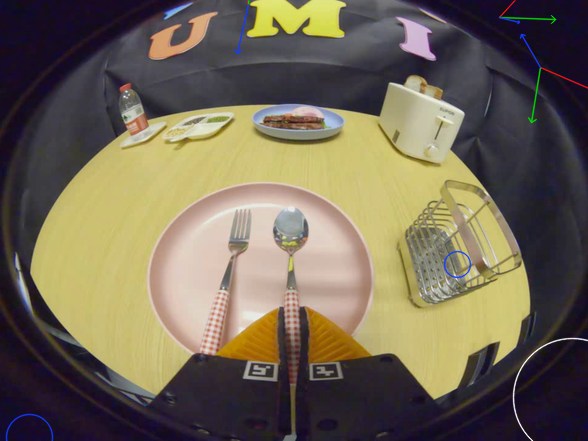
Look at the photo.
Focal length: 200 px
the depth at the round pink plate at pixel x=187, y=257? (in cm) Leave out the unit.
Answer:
17.1
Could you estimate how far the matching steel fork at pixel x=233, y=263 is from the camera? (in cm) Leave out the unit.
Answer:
17.1
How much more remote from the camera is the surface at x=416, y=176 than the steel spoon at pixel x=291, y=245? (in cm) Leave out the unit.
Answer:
11.7
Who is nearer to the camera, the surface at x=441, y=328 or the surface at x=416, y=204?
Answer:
surface at x=441, y=328
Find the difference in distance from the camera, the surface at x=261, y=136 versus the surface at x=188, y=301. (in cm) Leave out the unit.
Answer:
22.4
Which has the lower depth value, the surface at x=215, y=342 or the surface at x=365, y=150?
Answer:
surface at x=215, y=342
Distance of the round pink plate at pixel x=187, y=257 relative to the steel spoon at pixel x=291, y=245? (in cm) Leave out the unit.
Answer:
10.5
